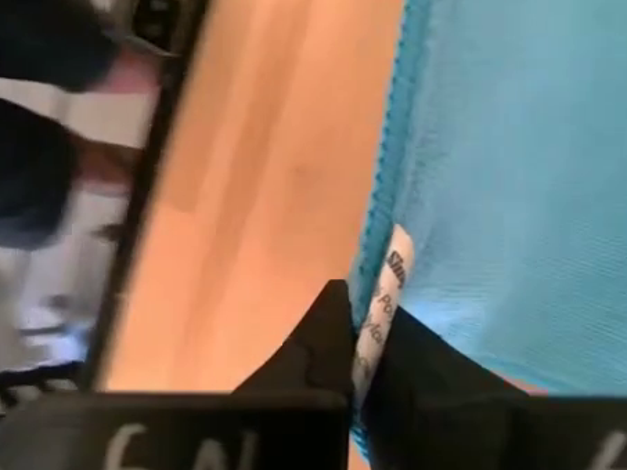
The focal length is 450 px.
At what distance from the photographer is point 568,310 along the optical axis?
0.184 metres

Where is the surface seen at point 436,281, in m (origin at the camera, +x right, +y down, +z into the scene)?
(0.054, 0.020, 0.197)

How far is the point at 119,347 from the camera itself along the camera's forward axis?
34.7 cm

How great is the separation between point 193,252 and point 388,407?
0.269 meters

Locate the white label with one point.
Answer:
(392, 268)

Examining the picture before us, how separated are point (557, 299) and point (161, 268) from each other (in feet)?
0.856

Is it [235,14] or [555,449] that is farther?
[235,14]

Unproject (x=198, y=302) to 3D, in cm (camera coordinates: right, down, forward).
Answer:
(-8.1, 4.7, 31.1)

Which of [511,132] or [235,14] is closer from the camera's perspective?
[511,132]

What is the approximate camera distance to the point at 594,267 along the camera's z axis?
185 millimetres

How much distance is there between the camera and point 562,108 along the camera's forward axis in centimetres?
19.7

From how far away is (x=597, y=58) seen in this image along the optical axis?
19.6 centimetres

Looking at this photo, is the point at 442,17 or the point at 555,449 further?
the point at 442,17

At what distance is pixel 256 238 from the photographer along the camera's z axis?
29.1 cm

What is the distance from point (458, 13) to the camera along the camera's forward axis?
0.216 metres

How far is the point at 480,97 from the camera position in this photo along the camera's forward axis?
0.679 ft

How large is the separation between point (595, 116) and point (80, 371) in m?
0.394

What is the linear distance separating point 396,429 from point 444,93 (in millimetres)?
182
